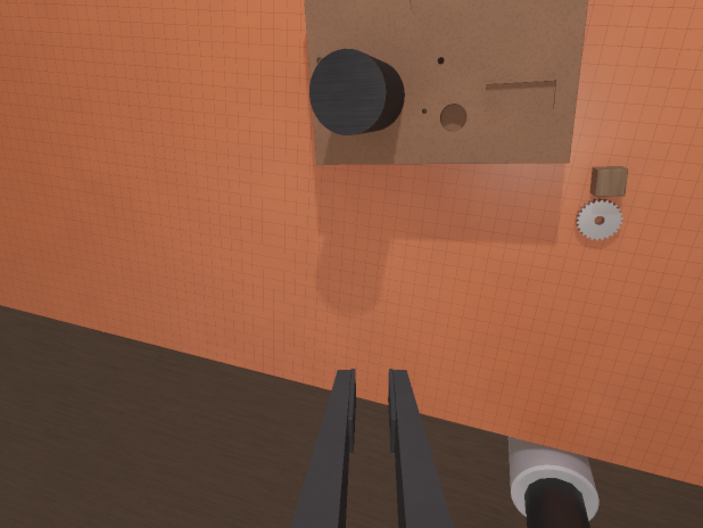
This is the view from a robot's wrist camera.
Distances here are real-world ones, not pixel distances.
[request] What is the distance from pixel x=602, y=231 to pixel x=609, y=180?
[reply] about 4.9 centimeters
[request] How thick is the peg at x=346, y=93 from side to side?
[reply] about 5.4 centimeters
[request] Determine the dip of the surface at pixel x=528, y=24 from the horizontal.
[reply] about 0 deg
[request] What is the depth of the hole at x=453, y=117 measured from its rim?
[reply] about 1.2 centimeters
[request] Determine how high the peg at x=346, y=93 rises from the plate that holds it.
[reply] about 6.4 centimeters
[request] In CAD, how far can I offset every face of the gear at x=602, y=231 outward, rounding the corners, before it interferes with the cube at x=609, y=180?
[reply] about 0.5 centimeters
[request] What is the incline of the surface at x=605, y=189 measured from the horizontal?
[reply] about 1 deg
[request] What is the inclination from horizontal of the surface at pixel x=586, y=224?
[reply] about 1 deg
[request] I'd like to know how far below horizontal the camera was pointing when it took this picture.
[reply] about 63 deg
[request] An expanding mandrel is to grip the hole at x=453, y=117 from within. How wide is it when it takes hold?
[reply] about 2.1 centimeters
